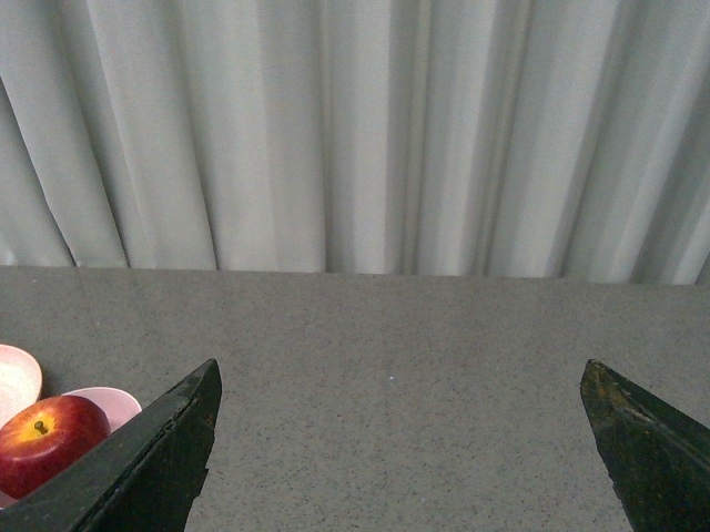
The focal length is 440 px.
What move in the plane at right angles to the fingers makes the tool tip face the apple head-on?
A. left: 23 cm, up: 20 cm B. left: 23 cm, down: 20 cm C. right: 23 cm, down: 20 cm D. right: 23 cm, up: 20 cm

B

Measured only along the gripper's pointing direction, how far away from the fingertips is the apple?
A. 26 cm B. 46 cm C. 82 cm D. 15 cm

D

